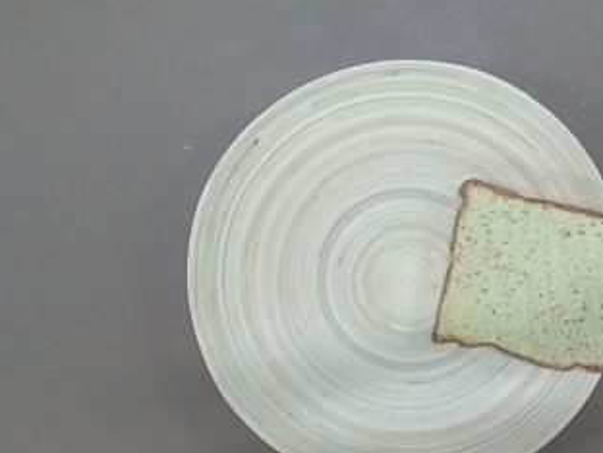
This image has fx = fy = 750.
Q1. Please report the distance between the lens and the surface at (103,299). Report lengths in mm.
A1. Approximately 575 millimeters

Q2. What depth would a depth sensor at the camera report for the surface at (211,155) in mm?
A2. Approximately 557 millimeters

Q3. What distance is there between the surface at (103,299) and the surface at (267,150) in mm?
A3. Approximately 169 millimeters

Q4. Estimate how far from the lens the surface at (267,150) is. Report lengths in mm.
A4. Approximately 526 millimeters

